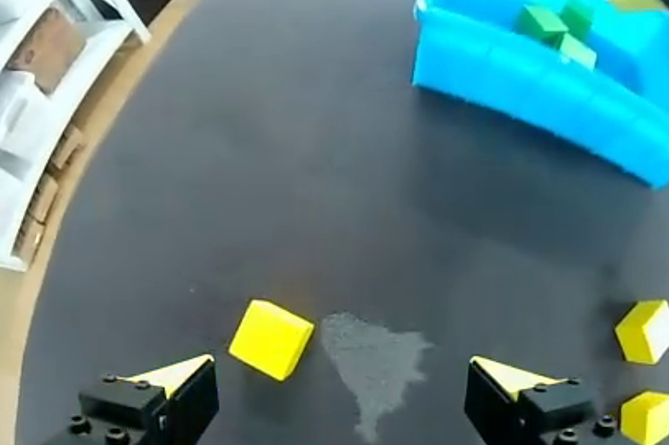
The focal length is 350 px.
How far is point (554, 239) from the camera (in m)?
0.191
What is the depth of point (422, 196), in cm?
20.1
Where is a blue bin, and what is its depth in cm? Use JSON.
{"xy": [600, 112], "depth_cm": 15.9}
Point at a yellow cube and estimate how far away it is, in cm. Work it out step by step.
Pixel: (271, 337)
Edges: (241, 324), (300, 354)
Size in the image = sqrt((300 - 241)^2 + (354 - 324)^2) = 66 px
Real size ≈ 3.2 cm
Depth = focal length * real size / size in the image = 350 * 3.2 / 66 = 17.0 cm
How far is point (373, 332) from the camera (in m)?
0.185
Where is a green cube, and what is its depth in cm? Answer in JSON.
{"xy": [539, 22], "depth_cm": 19.1}
